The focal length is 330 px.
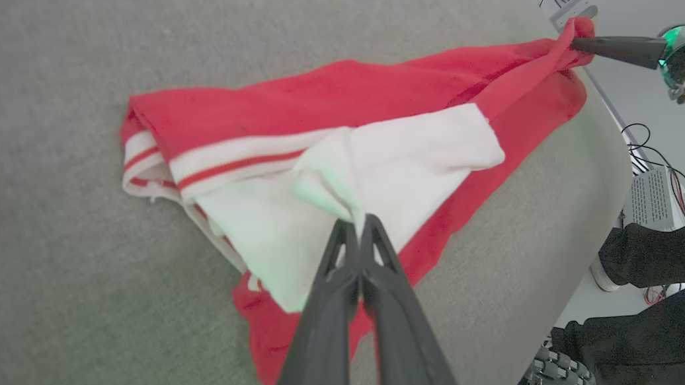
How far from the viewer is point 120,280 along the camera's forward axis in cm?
14.5

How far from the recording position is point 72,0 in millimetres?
189

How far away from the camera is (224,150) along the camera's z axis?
0.546 ft

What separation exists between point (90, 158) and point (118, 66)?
0.197ft

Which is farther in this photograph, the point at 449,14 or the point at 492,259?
the point at 449,14

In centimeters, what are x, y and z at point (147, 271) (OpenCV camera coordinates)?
(-8.7, 3.5, 15.1)

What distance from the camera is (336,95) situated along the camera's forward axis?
0.224 metres

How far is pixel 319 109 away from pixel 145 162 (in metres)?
0.102

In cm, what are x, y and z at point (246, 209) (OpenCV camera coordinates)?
(-4.5, 0.8, 15.7)

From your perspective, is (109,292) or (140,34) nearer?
(109,292)

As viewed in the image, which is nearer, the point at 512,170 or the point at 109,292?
the point at 109,292

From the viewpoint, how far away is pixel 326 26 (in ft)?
0.888

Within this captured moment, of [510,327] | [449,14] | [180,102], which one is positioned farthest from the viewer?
[449,14]

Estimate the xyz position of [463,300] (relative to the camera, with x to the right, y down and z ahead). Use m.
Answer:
(0.086, 0.076, 0.229)

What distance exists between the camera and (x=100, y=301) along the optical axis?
140 millimetres

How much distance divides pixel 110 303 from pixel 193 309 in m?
0.033

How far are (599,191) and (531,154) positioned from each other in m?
0.144

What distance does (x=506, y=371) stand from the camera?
0.770 ft

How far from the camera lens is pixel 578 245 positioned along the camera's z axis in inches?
13.05

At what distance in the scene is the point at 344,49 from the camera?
10.50 inches

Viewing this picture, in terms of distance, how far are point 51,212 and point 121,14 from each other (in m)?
0.131

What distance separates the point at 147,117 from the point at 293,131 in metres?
0.075

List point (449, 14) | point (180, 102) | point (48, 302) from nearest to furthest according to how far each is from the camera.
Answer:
point (48, 302) < point (180, 102) < point (449, 14)
